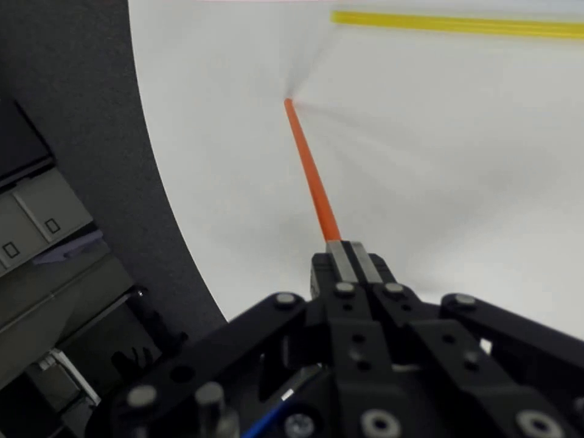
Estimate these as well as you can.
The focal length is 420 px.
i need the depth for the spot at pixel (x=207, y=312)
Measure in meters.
The spot at pixel (x=207, y=312) sits about 2.670m away.
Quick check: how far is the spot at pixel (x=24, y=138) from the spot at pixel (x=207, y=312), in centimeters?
About 173.9cm.
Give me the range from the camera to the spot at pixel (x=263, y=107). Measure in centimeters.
The depth is 39.7cm.
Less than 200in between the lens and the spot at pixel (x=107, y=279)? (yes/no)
yes
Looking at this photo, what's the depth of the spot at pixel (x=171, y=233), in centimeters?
Its depth is about 237.8cm.
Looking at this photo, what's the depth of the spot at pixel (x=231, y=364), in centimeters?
9.4cm, roughly.
